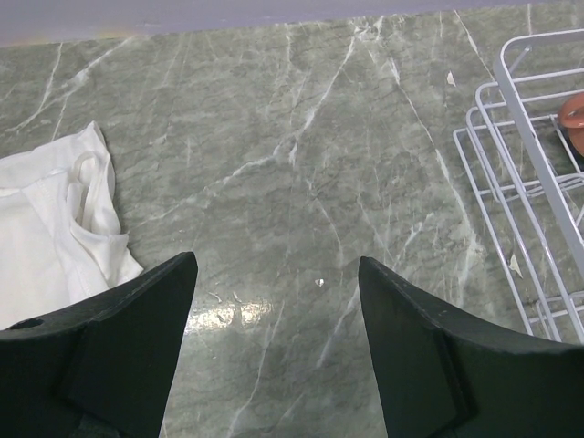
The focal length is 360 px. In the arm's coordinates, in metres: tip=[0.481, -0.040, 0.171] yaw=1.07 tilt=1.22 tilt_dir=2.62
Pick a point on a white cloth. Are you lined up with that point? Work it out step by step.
White cloth: at (64, 248)
Going straight down, the gripper lands at: (271, 304)
Error right in the picture ≈ -0.161 m
Error up in the picture ≈ 0.035 m
Picture right, in the arm's axes = (cos(yaw), sin(yaw)) = (cos(1.07), sin(1.07)) = (0.480, 0.877)
Picture up, in the arm's axes = (-sin(yaw), cos(yaw)) = (-0.877, 0.480)
Move = error right × picture right + error up × picture up = -0.161 × (0.480, 0.877) + 0.035 × (-0.877, 0.480) = (-0.108, -0.124) m
Goal = tip + move = (0.481, -0.040) + (-0.108, -0.124) = (0.373, -0.164) m
Distance to move = √((-0.108)² + (-0.124)²) = 0.164 m
Lined up (within 0.02 m)? 0.164 ≥ 0.02, so no
